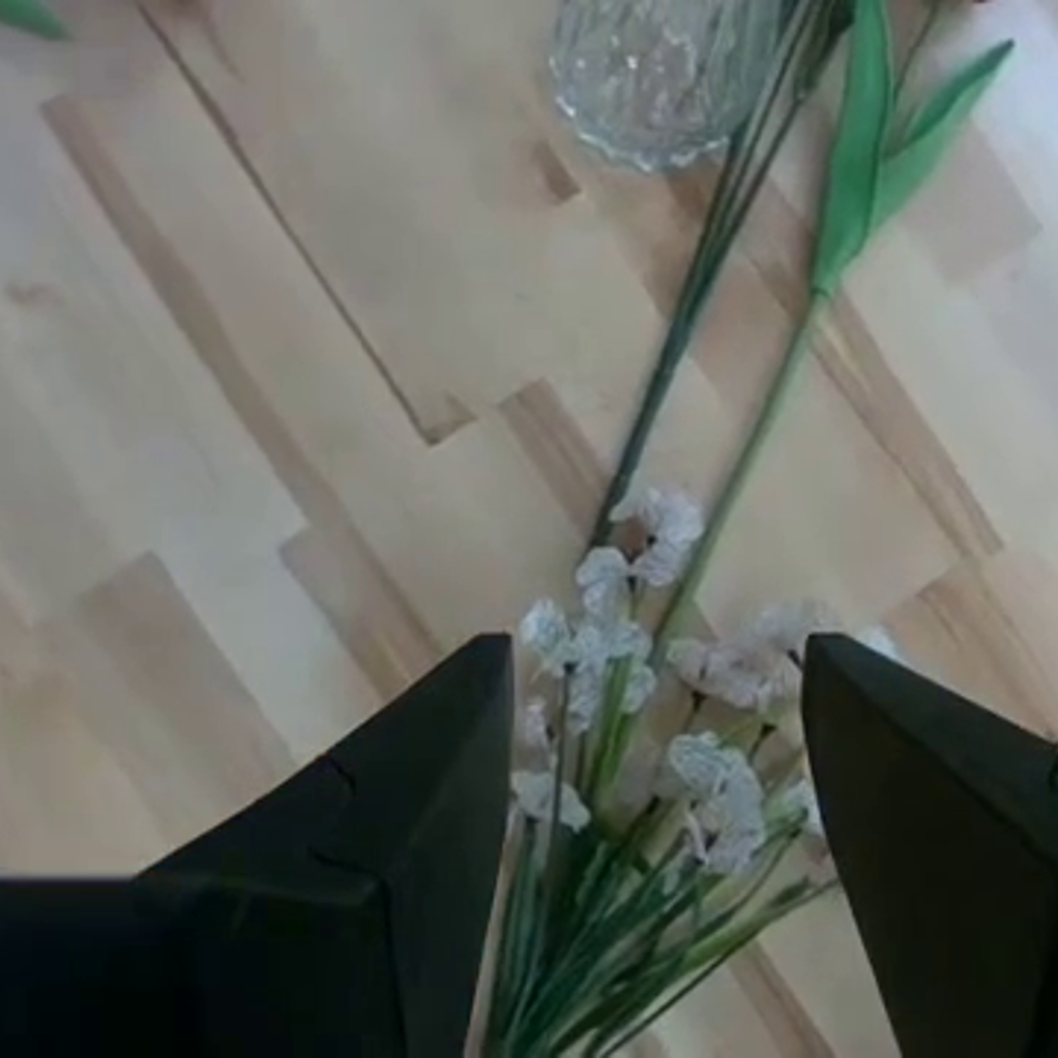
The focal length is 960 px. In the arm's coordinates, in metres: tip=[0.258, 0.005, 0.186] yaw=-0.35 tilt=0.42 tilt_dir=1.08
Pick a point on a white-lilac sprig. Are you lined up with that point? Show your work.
White-lilac sprig: pixel (642, 677)
Where the gripper would land: (586, 611)
Gap right in the picture ≈ 0.017 m
Gap up in the picture ≈ -0.020 m
Picture right, in the arm's axes = (cos(yaw), sin(yaw)) = (cos(-0.35), sin(-0.35)) = (0.939, -0.343)
Picture up, in the arm's axes = (-sin(yaw), cos(yaw)) = (0.343, 0.939)
Move = gap right × picture right + gap up × picture up = 0.017 × (0.939, -0.343) + (-0.020) × (0.343, 0.939) = (0.009, -0.025) m
Target = tip + move = (0.258, 0.005) + (0.009, -0.025) = (0.267, -0.020) m
Length of the move = √(0.009² + (-0.025)²) = 0.027 m
Lined up (within 0.02 m)? 0.027 ≥ 0.02, so no
